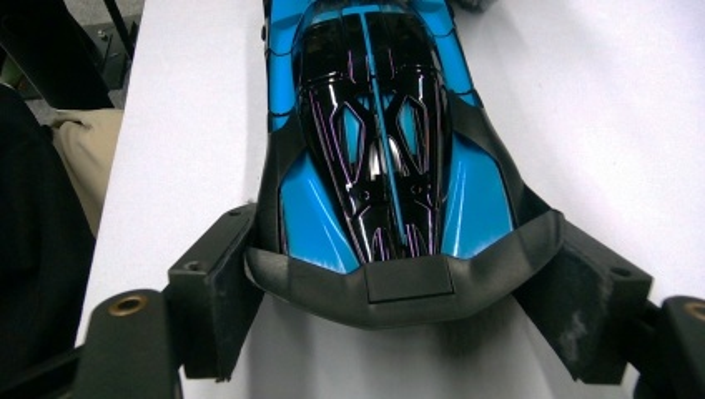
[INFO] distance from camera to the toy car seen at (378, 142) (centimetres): 8.0
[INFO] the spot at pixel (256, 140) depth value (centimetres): 13.1
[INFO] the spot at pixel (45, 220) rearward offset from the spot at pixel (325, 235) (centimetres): 12.4
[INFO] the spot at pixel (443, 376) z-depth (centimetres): 9.4
